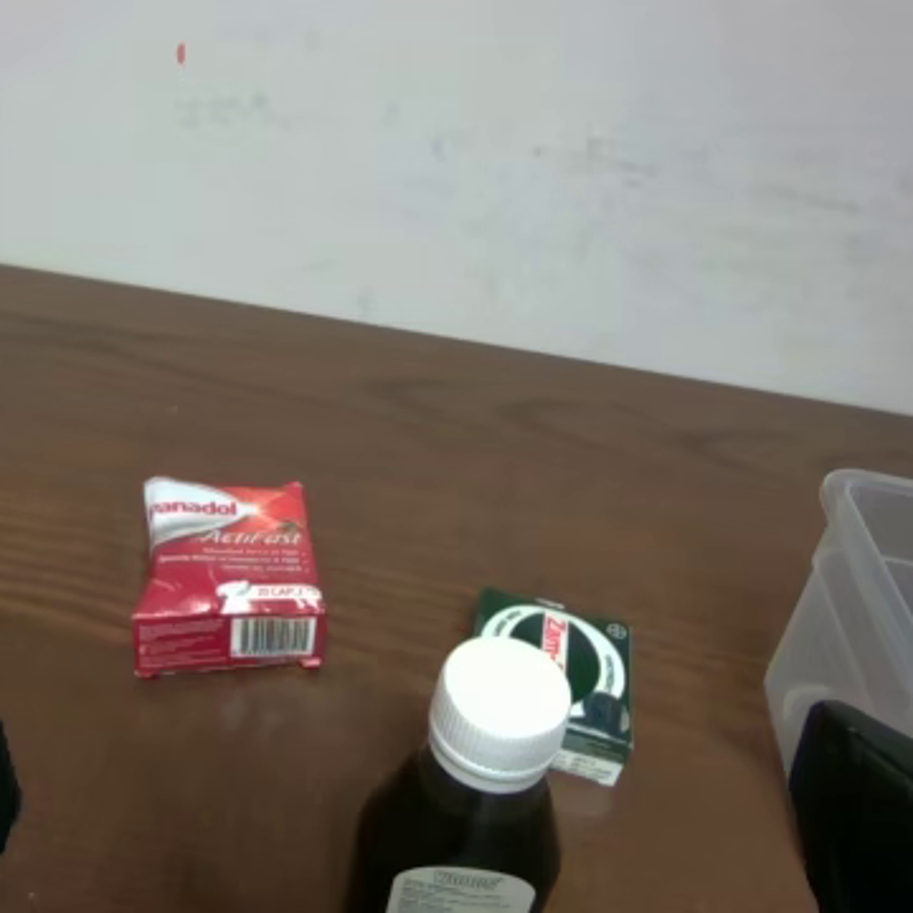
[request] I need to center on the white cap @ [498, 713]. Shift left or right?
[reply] right
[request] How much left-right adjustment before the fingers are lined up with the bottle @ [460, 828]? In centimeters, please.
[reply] 2 cm to the right
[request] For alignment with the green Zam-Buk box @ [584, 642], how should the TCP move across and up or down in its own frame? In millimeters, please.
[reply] 77 mm to the right and 131 mm down
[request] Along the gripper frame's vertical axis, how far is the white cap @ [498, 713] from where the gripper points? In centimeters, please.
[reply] 5 cm down
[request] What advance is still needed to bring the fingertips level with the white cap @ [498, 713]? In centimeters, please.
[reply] about 6 cm
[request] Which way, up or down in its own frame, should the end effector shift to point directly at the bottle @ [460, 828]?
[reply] down
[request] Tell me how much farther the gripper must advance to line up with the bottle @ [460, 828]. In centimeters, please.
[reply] about 6 cm
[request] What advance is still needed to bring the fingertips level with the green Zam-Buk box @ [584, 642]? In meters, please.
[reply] about 0.18 m
